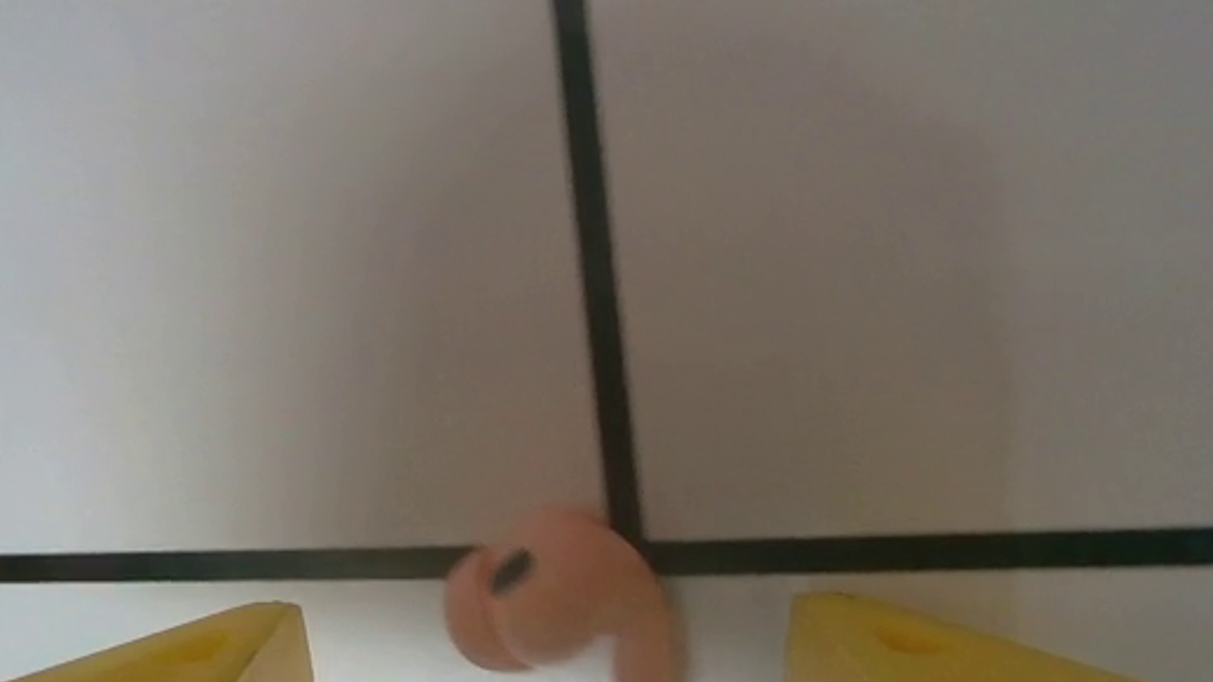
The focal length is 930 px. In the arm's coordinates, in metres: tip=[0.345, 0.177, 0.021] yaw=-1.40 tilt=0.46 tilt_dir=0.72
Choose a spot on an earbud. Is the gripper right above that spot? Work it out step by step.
Earbud: at (565, 582)
Going straight down, the gripper lands at: (546, 646)
Gap right in the picture ≈ 0.003 m
Gap up in the picture ≈ 0.009 m
Picture right, in the arm's axes = (cos(yaw), sin(yaw)) = (cos(-1.40), sin(-1.40)) = (0.170, -0.985)
Picture up, in the arm's axes = (-sin(yaw), cos(yaw)) = (0.985, 0.170)
Move = gap right × picture right + gap up × picture up = 0.003 × (0.170, -0.985) + 0.009 × (0.985, 0.170) = (0.009, -0.001) m
Target = tip + move = (0.345, 0.177) + (0.009, -0.001) = (0.354, 0.176) m
Length of the move = √(0.009² + (-0.001)²) = 0.009 m
Lined up (within 0.02 m)? 0.009 < 0.02, so yes
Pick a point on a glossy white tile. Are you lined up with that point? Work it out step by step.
Glossy white tile: at (186, 8)
Going straight down, the gripper lands at: (546, 646)
Gap right in the picture ≈ -0.043 m
Gap up in the picture ≈ 0.069 m
Picture right, in the arm's axes = (cos(yaw), sin(yaw)) = (cos(-1.40), sin(-1.40)) = (0.170, -0.985)
Picture up, in the arm's axes = (-sin(yaw), cos(yaw)) = (0.985, 0.170)
Move = gap right × picture right + gap up × picture up = -0.043 × (0.170, -0.985) + 0.069 × (0.985, 0.170) = (0.061, 0.054) m
Target = tip + move = (0.345, 0.177) + (0.061, 0.054) = (0.406, 0.231) m
Length of the move = √(0.061² + 0.054²) = 0.081 m
Lined up (within 0.02 m)? 0.081 ≥ 0.02, so no
